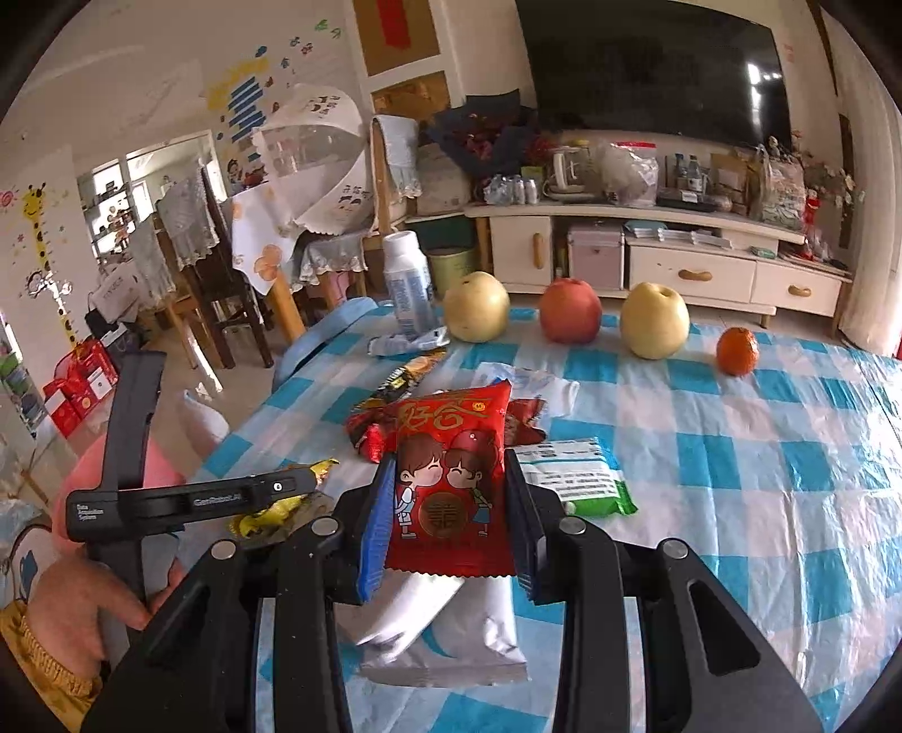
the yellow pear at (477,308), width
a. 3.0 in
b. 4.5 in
a.

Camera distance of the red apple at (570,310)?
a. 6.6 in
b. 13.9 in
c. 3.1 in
b.

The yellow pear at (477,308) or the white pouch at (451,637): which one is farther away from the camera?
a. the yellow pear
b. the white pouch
a.

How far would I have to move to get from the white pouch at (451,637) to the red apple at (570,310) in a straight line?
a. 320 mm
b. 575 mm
a.

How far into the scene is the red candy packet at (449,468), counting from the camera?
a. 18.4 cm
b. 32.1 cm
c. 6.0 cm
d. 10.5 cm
d.

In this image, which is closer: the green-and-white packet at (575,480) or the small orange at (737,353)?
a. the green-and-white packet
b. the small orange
a.

